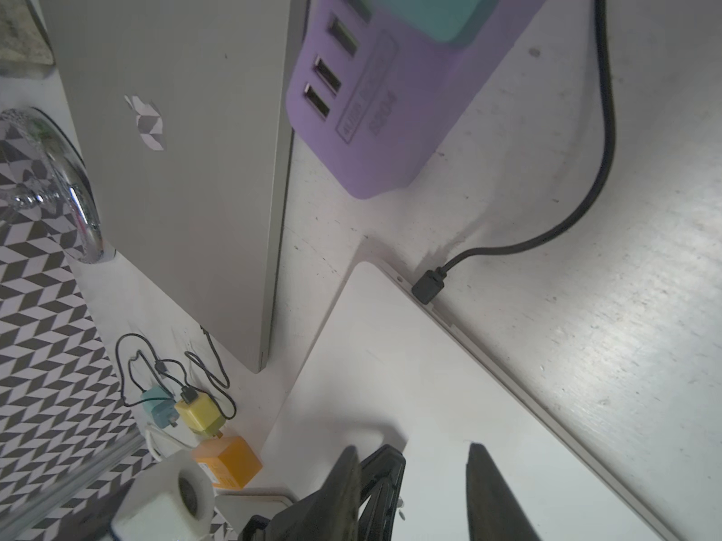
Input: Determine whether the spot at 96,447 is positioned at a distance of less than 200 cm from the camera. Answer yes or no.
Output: Yes.
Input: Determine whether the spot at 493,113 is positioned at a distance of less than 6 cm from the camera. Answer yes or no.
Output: No.
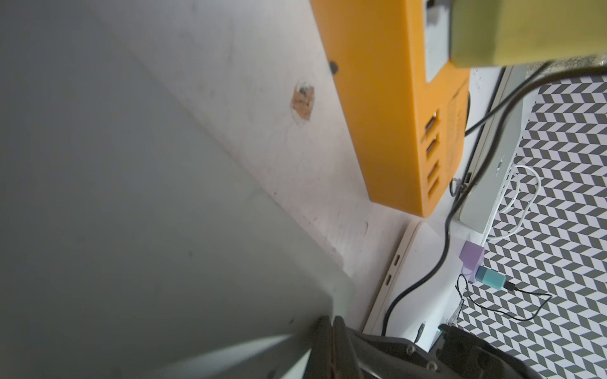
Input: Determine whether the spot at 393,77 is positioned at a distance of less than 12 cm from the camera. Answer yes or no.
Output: Yes.
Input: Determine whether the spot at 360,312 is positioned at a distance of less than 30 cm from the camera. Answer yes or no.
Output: Yes.
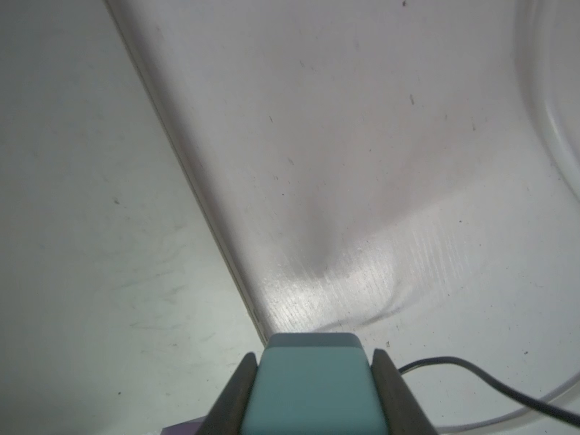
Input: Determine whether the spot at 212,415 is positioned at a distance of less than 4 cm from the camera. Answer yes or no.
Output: No.
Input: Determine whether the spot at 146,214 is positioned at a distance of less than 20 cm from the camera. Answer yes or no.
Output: Yes.
